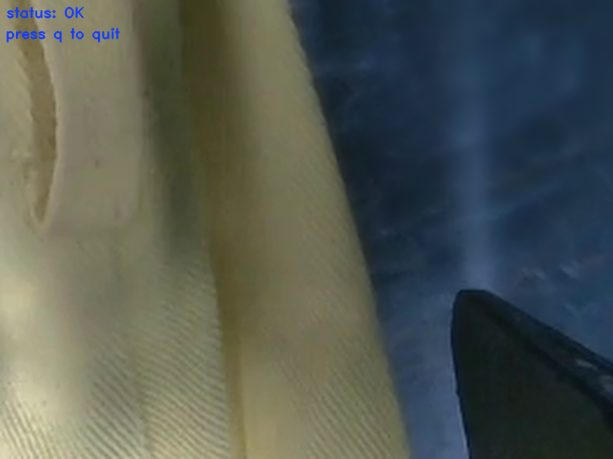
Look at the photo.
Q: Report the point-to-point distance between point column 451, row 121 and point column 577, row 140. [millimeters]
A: 20
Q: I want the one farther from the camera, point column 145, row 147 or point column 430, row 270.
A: point column 430, row 270
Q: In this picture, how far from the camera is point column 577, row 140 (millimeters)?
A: 151
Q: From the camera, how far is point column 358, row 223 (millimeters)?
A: 157
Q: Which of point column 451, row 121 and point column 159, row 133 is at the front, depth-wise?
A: point column 159, row 133
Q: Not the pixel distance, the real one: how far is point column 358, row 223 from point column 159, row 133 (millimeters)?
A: 44
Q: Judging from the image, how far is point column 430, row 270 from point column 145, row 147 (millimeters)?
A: 59
